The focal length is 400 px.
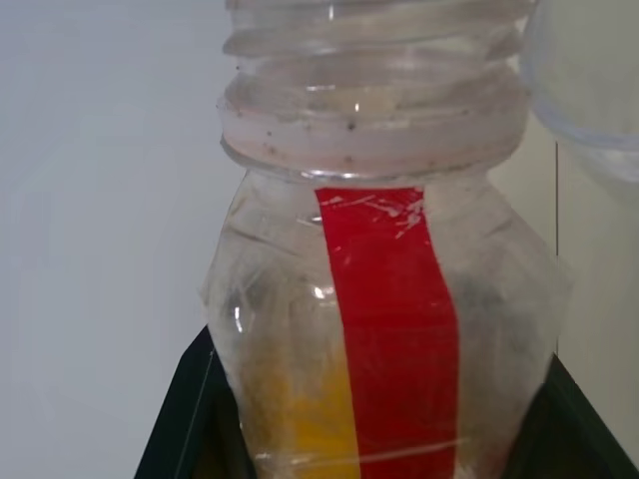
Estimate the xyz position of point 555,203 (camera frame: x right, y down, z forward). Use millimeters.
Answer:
(146, -25, 242)

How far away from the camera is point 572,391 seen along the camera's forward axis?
6.7 centimetres

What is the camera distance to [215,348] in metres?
0.067

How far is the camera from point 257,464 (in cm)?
6.7

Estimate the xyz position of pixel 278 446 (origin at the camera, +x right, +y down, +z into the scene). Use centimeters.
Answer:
(-0.7, 3.3, 6.3)

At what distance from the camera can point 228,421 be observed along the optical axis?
0.064m

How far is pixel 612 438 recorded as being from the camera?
6.3cm

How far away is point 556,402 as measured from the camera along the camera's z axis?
0.215 feet

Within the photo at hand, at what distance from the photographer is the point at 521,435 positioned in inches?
2.74

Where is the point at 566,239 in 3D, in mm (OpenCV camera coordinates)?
(147, -2, 233)

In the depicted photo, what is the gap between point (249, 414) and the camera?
0.064 meters

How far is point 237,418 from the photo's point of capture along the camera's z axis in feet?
0.211
